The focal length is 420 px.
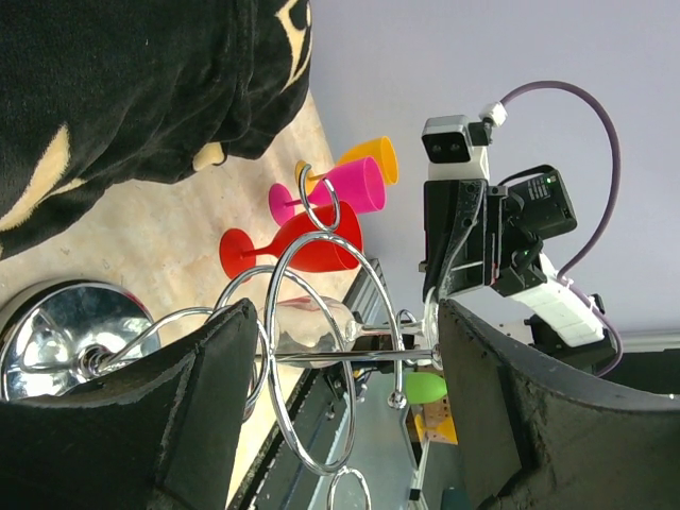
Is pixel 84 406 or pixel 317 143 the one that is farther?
pixel 317 143

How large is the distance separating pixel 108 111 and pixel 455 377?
0.725ft

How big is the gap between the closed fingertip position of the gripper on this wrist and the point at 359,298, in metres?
0.783

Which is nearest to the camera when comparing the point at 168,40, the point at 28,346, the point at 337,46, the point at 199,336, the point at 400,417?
the point at 199,336

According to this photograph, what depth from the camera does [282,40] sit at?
1.278ft

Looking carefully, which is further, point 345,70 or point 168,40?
point 345,70

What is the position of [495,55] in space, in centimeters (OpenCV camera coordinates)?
(28.4, -37.8, 77.8)

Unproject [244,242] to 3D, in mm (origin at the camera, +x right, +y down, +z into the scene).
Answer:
(-139, -18, 575)

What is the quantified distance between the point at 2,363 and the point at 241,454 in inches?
12.06

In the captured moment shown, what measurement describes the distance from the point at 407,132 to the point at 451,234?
0.576 meters

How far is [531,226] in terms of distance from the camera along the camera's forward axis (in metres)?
0.434

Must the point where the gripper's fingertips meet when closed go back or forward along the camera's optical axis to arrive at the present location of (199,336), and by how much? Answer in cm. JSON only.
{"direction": "back", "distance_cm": 4.2}

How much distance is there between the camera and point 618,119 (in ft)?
2.511

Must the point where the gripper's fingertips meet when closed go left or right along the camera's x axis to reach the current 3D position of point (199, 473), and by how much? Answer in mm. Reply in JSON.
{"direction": "left", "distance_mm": 34}

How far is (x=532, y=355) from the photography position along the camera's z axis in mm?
93

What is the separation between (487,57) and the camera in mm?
784

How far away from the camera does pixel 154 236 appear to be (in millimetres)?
441

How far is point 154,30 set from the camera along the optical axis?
23.2 centimetres

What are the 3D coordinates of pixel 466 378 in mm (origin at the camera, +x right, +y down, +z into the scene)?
(33, 33, 113)

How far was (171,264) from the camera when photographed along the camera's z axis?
0.458 m

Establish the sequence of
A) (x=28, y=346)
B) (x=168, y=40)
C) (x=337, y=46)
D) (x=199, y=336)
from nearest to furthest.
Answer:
(x=199, y=336) < (x=168, y=40) < (x=28, y=346) < (x=337, y=46)

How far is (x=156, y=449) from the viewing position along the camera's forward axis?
7.3cm

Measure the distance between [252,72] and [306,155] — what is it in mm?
446

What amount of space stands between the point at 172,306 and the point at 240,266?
0.397ft

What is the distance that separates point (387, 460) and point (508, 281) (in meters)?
0.607

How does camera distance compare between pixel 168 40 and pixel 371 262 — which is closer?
pixel 168 40

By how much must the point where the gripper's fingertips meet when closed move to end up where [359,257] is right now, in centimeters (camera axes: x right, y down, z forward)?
(0.9, -1.8, 15.5)
